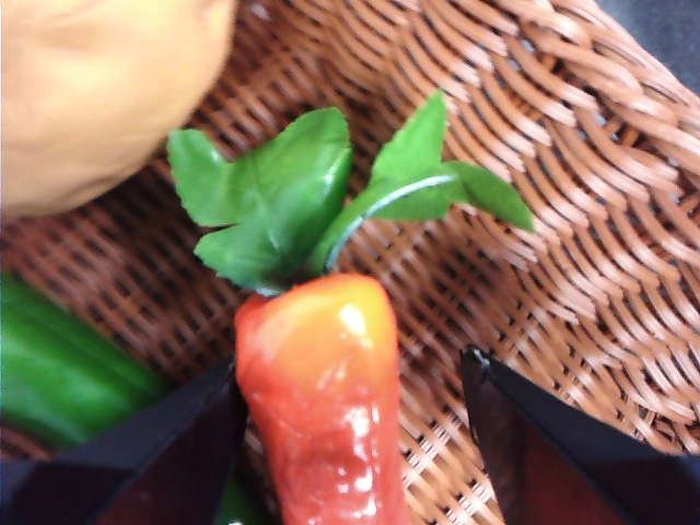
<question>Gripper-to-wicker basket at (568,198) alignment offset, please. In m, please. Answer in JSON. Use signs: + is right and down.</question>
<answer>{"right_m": 0.051, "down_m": -0.044}</answer>
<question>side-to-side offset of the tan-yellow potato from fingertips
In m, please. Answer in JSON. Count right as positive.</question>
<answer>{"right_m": -0.052}</answer>
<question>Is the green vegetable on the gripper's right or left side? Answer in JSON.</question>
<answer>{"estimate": "left"}</answer>
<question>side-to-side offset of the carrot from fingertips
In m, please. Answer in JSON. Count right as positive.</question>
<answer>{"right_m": -0.007}</answer>
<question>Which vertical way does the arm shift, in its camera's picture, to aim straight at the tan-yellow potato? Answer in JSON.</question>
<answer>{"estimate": "up"}</answer>
